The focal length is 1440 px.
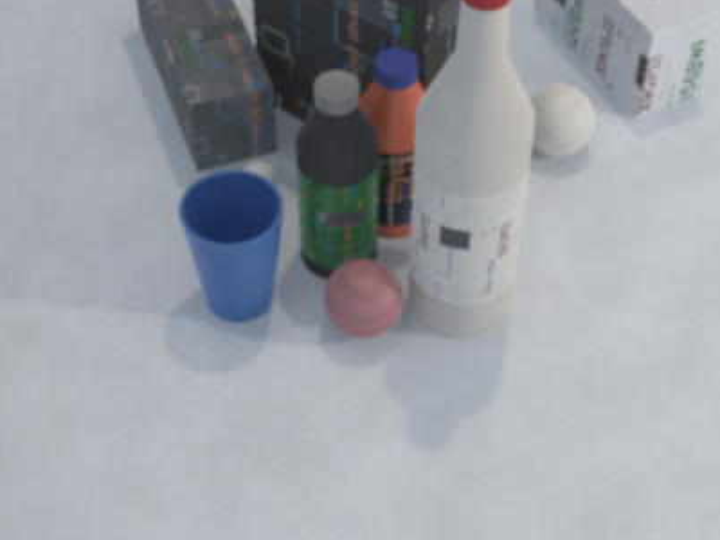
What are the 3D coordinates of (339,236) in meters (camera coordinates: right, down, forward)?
(-0.015, -0.024, 1.034)

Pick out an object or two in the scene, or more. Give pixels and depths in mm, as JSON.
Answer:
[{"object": "cup", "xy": [229, 220], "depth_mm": 1041}, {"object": "bottle", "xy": [470, 168], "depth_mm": 903}]

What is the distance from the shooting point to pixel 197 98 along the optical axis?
109.4 centimetres

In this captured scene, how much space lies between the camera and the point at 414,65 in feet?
3.269

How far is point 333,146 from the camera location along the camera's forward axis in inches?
38.39

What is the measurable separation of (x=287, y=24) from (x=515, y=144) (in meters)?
0.284

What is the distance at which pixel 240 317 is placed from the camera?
41.01 inches

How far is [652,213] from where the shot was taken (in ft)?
3.666

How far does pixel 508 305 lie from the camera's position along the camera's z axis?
3.413 ft

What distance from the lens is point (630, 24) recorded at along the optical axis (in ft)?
3.735

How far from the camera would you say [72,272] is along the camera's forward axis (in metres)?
1.078

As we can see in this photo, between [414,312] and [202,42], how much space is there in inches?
11.10

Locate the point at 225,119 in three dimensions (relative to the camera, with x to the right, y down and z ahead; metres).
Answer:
(-0.104, -0.116, 1.112)
